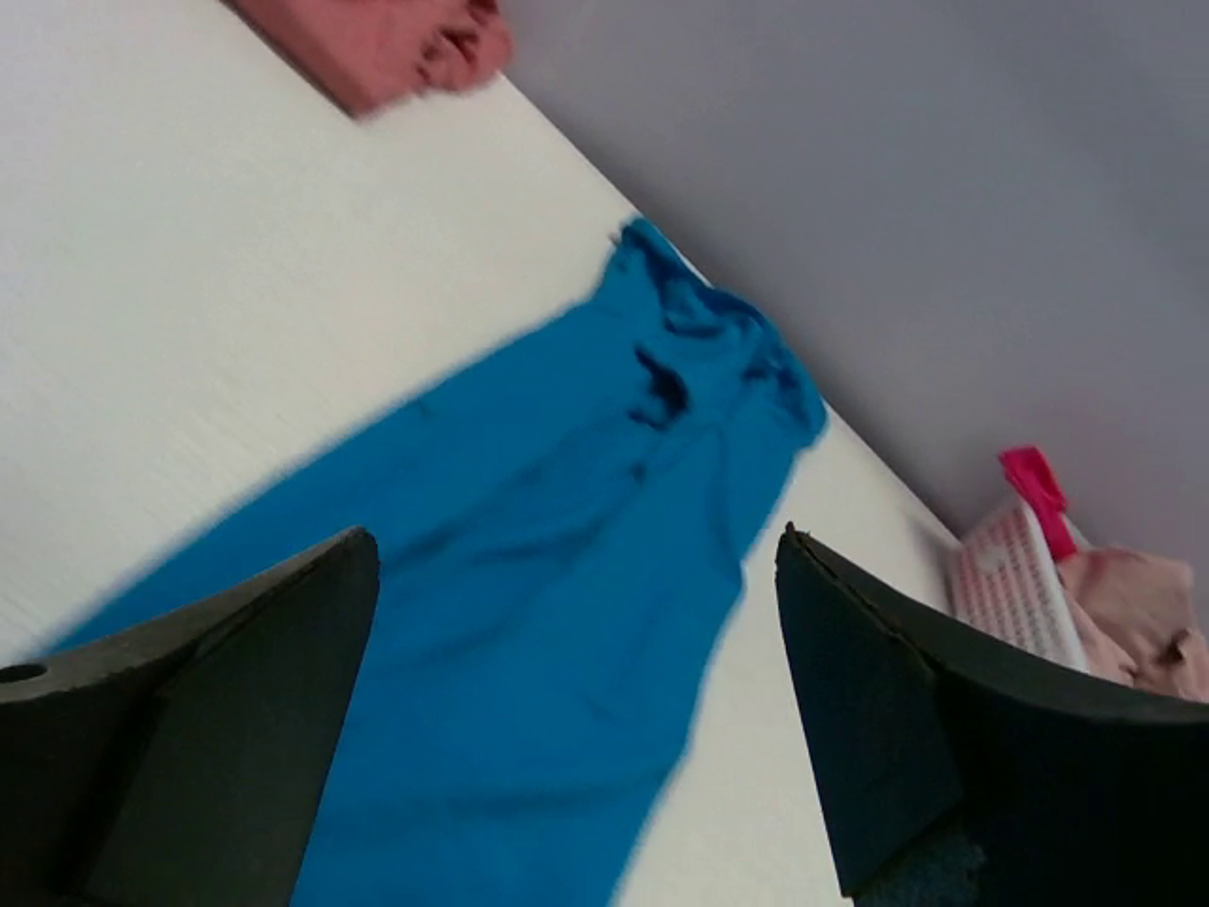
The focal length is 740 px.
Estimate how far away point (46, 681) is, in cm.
7.1
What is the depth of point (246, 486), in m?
0.290
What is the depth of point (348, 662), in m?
0.133
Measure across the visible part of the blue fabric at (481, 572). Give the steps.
Real size ≈ 21.3 cm
Edges: (374, 425), (650, 803)
Size in pixels = √((650 - 374)² + (803 - 425)²) = 468 px
